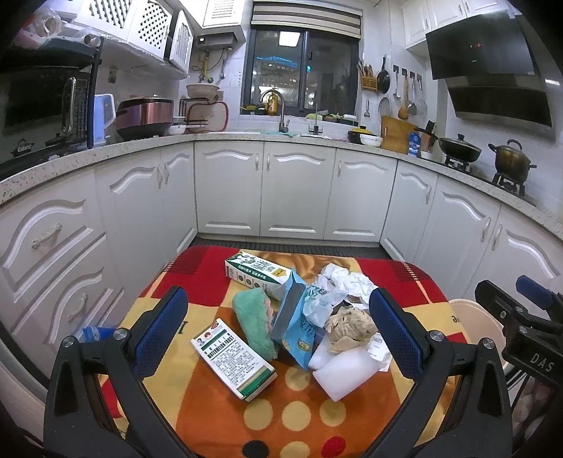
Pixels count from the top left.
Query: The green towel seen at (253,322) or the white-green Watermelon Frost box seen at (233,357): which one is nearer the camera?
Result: The white-green Watermelon Frost box.
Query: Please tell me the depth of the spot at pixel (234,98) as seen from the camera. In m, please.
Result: 1.591 m.
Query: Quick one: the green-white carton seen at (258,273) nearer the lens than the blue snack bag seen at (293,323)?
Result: Nope.
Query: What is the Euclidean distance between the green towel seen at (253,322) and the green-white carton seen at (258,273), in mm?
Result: 107 mm.
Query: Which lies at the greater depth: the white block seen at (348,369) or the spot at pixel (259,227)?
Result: The spot at pixel (259,227).
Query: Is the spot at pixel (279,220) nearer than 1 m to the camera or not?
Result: Nope.
